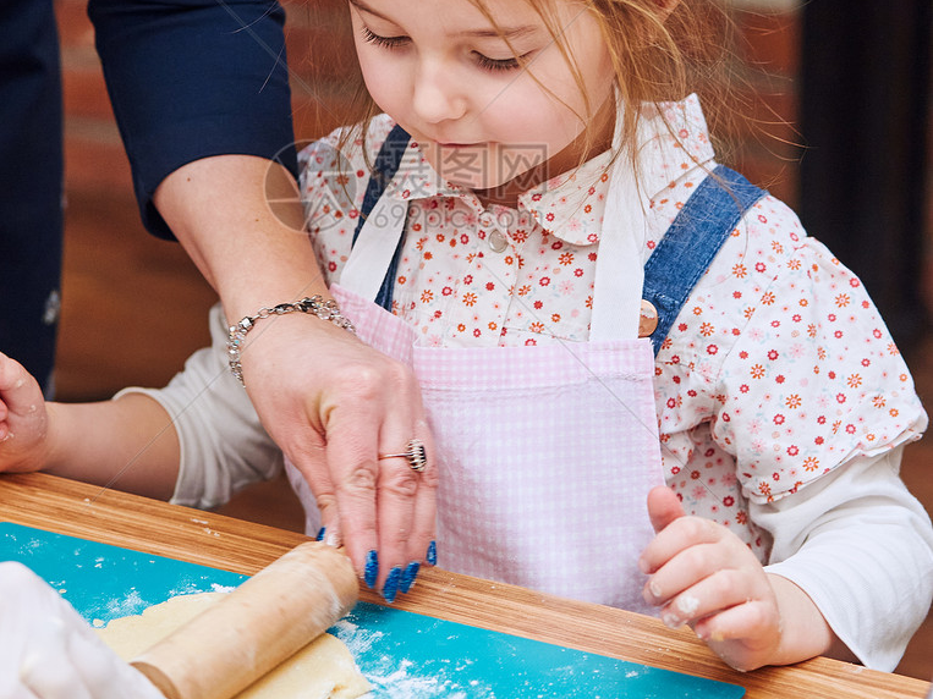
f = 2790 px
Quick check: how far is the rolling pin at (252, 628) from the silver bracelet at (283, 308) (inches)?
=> 10.6 in
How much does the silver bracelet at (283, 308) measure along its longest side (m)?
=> 0.065 m
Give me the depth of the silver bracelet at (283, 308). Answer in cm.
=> 157.7 cm
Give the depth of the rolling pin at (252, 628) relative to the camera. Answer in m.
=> 1.352 m
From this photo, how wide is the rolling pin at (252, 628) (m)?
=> 0.042 m
